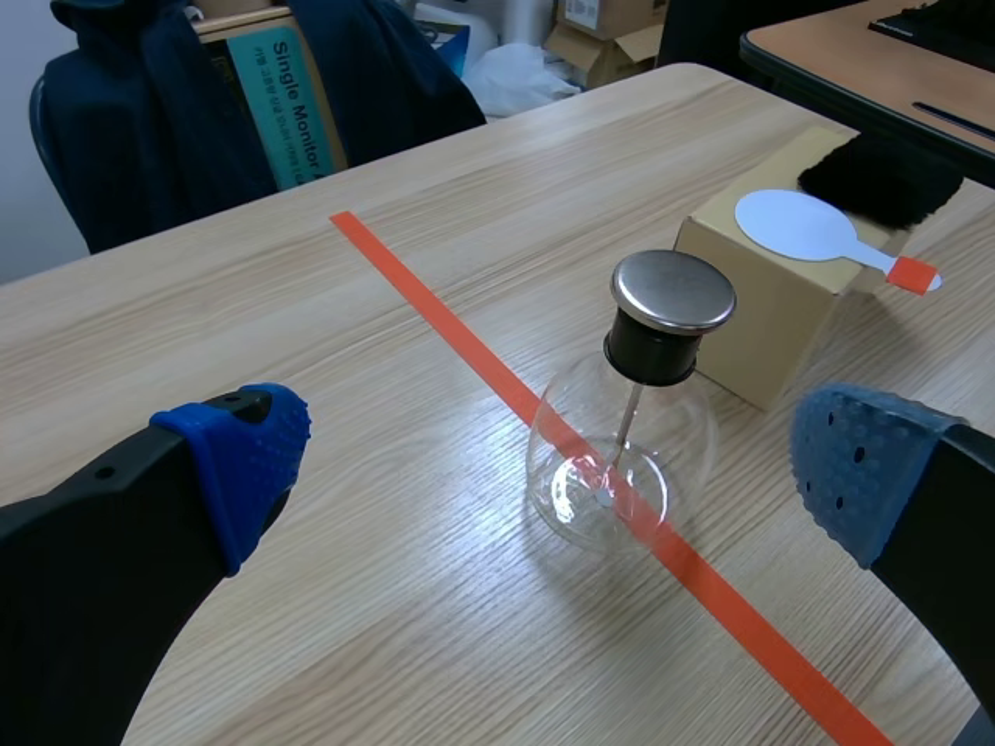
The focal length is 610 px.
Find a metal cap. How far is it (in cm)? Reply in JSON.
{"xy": [672, 291], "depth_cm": 23.6}
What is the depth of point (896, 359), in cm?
42.9
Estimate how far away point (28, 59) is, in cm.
105.2
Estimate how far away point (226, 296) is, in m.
0.46
